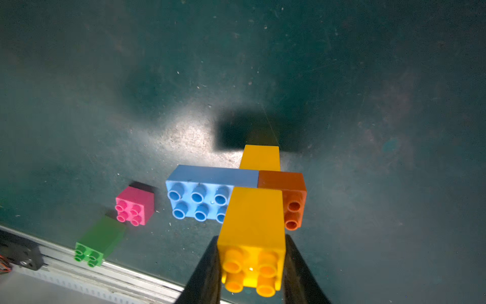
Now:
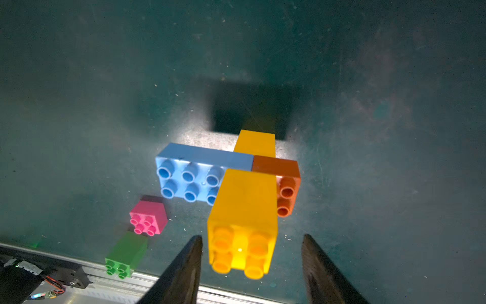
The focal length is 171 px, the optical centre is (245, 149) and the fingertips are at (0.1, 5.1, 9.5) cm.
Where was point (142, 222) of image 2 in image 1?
[128, 210]
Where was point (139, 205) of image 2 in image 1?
[127, 191]
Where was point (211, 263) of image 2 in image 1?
[224, 283]
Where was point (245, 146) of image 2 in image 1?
[251, 161]
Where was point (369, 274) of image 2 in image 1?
[342, 292]
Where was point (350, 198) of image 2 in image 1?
[342, 220]
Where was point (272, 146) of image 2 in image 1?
[277, 159]
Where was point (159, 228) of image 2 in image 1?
[144, 219]
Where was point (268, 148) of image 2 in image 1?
[273, 161]
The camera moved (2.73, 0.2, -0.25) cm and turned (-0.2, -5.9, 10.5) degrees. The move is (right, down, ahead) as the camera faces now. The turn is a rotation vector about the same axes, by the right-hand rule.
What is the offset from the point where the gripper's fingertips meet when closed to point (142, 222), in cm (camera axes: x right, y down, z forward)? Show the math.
Match in image 1: (128, 210)
Lens distortion: small
With the camera's turn undone = (128, 210) rotated by (0.2, 5.9, -10.5) degrees = (164, 223)
Parallax in x = 164 - 142 = 22 px
Pixels from centre = 164 - 245 = -81 px
Depth = (focal length * move right - pixels from centre * move ahead) / parallax = (171 * 2.73 - (-81) * (-0.25)) / 22 = (466.83 - 20.25) / 22 = 446.58 / 22 = 20.3 cm
Right of the camera ≈ -12.3 cm
Down from the camera ≈ 8.0 cm
From the fingertips = (right, down, depth) - fingertips = (-12.3, 8.0, 20.3) - (0.1, 5.1, 9.5) = (-12.4, 2.9, 10.8) cm
Between the fingers? no
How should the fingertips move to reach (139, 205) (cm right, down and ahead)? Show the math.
Match in image 1: (127, 191)
Lens distortion: small
With the camera's turn undone = (127, 191) rotated by (0.2, 5.9, -10.5) degrees = (160, 206)
Parallax in x = 160 - 139 = 21 px
Pixels from centre = 160 - 245 = -85 px
Depth = (focal length * move right - pixels from centre * move ahead) / parallax = (171 * 2.73 - (-85) * (-0.25)) / 21 = (466.83 - 21.25) / 21 = 445.58 / 21 = 21.2 cm
Right of the camera ≈ -13.2 cm
Down from the camera ≈ 6.4 cm
From the fingertips = (right, down, depth) - fingertips = (-13.2, 6.4, 21.2) - (0.1, 5.1, 9.5) = (-13.3, 1.3, 11.7) cm
Between the fingers? no
